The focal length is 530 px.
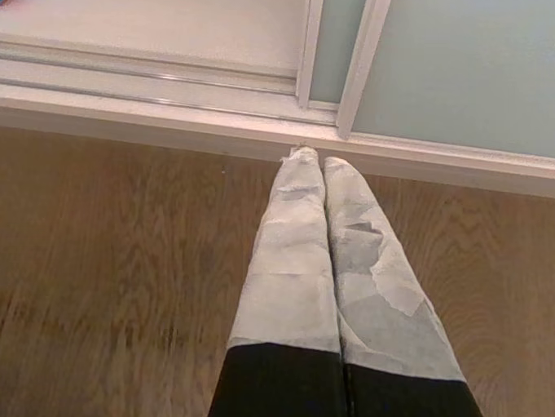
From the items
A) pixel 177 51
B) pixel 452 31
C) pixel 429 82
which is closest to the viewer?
pixel 452 31

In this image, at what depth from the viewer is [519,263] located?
30.06 inches

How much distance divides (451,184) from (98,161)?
0.535 m

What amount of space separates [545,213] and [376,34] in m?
0.444

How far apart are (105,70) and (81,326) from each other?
363 mm

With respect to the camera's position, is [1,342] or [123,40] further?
[123,40]

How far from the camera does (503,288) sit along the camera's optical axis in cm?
74.8

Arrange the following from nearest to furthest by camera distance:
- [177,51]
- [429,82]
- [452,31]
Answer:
[452,31], [429,82], [177,51]

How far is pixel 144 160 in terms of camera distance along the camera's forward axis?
78.5cm

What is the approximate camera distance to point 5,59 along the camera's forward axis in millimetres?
753

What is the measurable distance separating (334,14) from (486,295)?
0.443 metres

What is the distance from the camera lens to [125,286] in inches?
28.11

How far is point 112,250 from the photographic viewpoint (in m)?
0.731

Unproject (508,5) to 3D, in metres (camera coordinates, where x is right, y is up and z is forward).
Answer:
(0.215, 0.190, 0.486)

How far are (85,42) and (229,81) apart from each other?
8.69 inches

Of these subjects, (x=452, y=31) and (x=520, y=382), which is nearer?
(x=452, y=31)

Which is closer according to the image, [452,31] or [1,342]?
[452,31]

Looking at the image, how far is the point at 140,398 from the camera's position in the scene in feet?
2.175

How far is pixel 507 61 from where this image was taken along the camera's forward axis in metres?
0.556

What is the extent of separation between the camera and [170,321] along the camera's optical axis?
2.298ft

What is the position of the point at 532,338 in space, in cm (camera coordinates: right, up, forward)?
(35.2, -17.9, 72.6)

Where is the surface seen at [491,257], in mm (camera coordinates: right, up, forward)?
(310, -71, 763)

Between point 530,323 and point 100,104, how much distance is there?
2.226 ft
